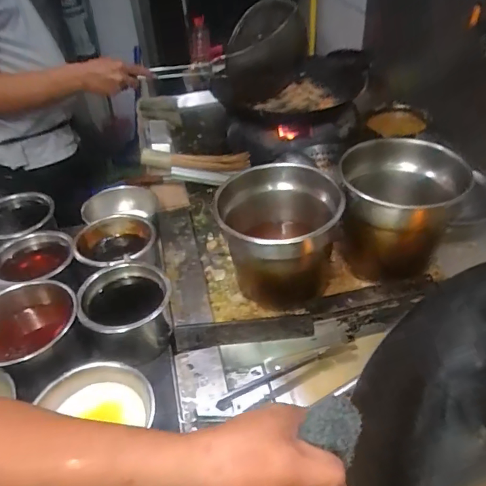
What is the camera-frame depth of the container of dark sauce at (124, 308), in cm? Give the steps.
Edge pixels: (129, 262), (129, 365)
Physical size across the view ≈ 18.1 cm
Size in the image = 365 - 262 = 103 px
Focal length ≈ 440 px
Depth = focal length · physical size / size in the image = 440 · 18.1 / 103 = 77.3 cm
